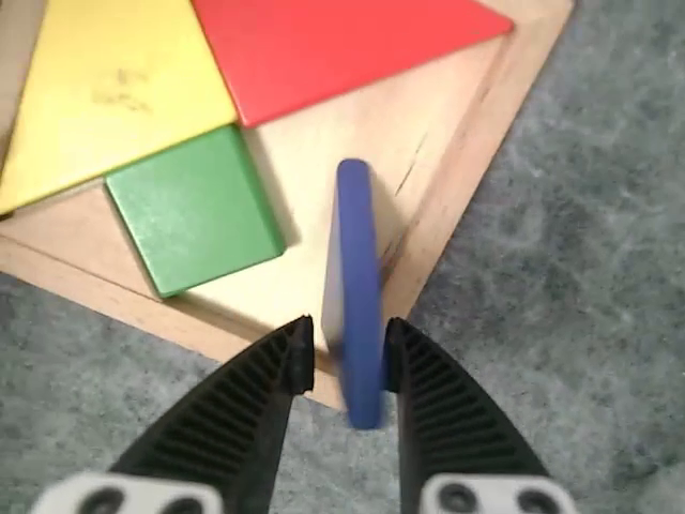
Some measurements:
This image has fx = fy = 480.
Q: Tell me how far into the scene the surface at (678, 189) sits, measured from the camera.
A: 134 mm
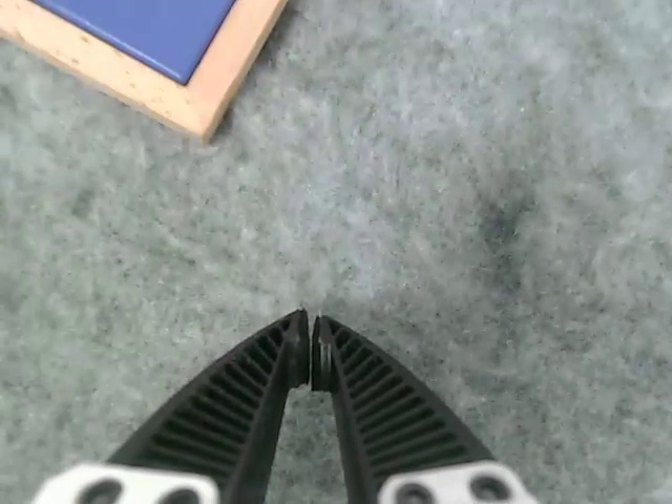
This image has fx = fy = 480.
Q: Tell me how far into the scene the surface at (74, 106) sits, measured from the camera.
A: 125 mm
